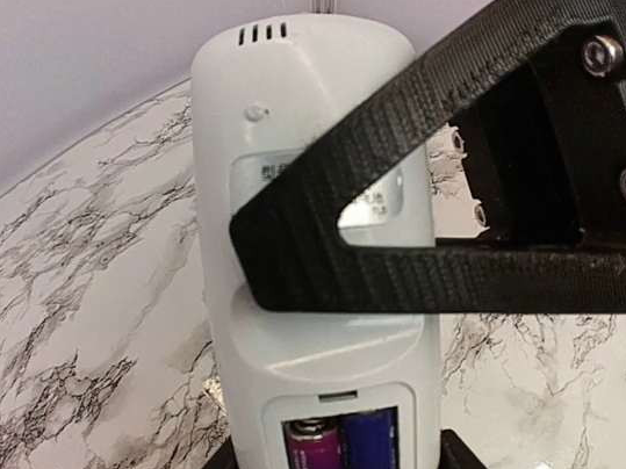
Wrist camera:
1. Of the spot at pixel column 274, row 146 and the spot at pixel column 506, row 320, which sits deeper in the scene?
the spot at pixel column 506, row 320
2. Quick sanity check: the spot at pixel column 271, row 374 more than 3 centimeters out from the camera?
yes
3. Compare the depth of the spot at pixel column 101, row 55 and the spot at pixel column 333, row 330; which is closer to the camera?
the spot at pixel column 333, row 330
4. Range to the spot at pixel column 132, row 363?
26.7 centimeters
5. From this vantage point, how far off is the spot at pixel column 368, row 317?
6.3 centimeters
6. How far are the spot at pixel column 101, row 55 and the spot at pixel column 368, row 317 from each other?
54.1 centimeters
